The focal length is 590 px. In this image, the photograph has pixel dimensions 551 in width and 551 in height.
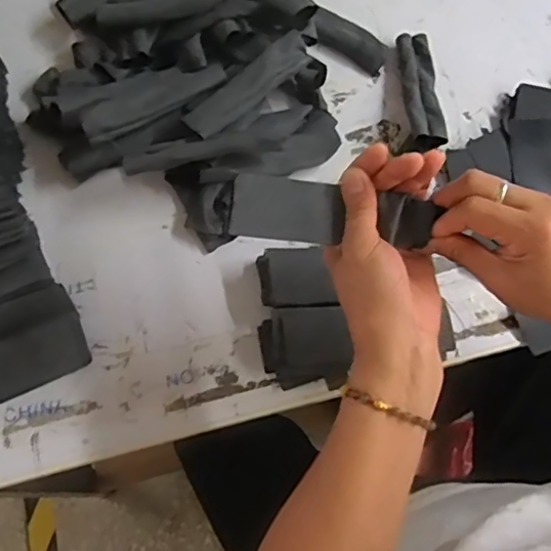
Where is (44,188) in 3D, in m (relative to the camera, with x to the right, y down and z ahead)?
(-0.234, -0.088, 0.599)

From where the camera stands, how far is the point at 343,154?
0.623 meters

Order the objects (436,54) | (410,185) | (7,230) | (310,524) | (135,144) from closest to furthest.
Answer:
(310,524)
(410,185)
(7,230)
(135,144)
(436,54)

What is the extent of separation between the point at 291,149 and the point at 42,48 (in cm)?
31.6

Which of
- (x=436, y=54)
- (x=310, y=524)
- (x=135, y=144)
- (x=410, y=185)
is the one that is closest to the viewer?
(x=310, y=524)

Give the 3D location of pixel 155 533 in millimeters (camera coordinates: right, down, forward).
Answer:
(-247, 528, 1216)

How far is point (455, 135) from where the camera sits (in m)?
0.636

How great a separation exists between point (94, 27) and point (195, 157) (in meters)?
0.221

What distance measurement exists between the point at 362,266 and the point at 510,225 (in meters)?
0.093

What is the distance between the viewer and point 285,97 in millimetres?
642

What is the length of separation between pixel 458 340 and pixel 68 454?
365 mm

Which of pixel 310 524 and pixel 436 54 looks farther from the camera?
pixel 436 54

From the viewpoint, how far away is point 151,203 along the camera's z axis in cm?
59.3

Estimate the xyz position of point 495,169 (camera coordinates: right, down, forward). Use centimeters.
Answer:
(22.9, -11.0, 61.9)

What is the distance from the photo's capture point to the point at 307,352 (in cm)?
52.1

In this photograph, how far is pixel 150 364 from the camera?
543 millimetres

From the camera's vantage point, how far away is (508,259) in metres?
0.380

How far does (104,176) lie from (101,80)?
103 millimetres

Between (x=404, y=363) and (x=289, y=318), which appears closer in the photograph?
(x=404, y=363)

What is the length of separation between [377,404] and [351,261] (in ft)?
0.297

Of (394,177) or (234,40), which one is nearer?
(394,177)

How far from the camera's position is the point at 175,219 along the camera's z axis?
59.3 cm

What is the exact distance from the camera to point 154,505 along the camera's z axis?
4.028 ft
